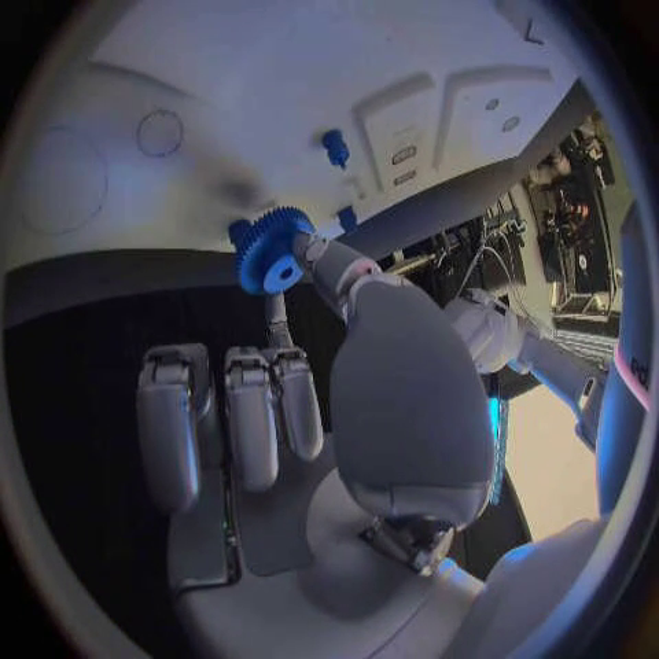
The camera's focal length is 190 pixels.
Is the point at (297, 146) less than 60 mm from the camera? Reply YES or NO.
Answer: NO.
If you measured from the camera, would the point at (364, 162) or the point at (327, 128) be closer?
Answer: The point at (327, 128).
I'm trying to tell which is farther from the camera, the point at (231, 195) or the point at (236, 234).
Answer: The point at (236, 234).
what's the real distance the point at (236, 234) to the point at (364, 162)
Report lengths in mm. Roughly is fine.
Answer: 119 mm.
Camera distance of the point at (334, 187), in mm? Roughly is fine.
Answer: 158 mm.
